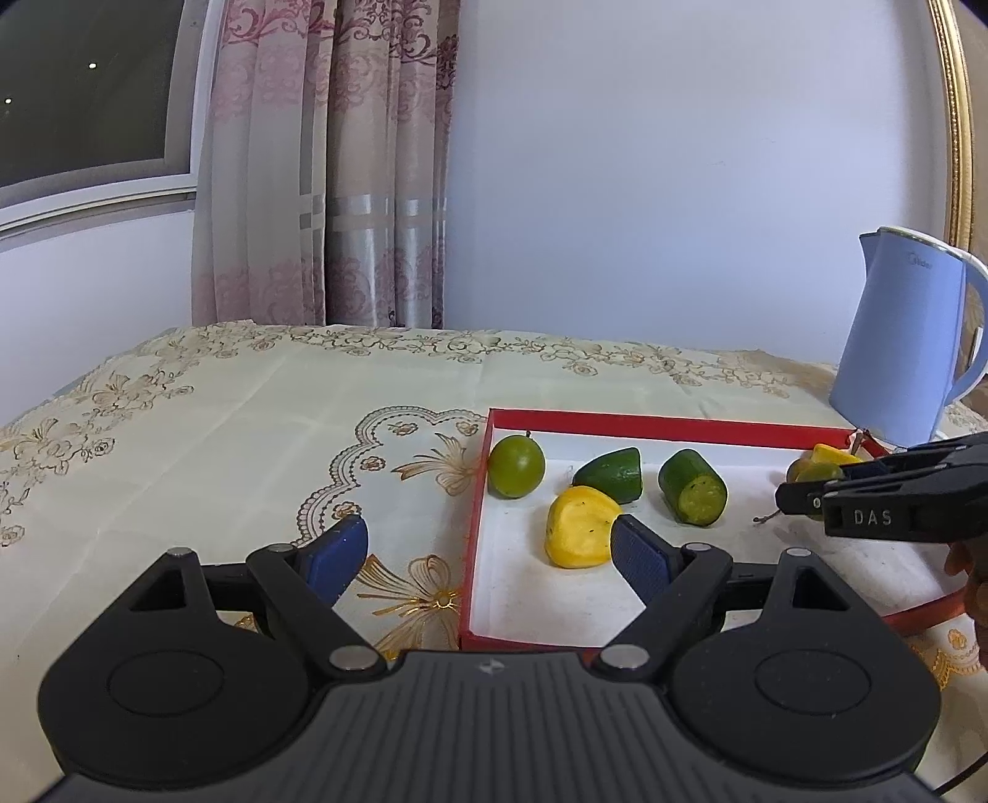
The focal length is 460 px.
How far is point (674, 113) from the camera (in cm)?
90.8
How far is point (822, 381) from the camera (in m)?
0.510
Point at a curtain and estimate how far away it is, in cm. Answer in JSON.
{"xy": [320, 168], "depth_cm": 72.0}
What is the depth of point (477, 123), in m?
1.085
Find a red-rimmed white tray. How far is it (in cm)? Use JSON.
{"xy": [617, 424], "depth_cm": 30.8}
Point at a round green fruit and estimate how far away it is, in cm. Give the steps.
Position in the image: (516, 465)
Edges: (515, 434), (515, 499)
Size in pixels = 499 - 434 = 65 px
True size ~ 3.7 cm
Distance from the camera = focal length * true size / size in pixels = 460 * 3.7 / 65 = 26.2 cm
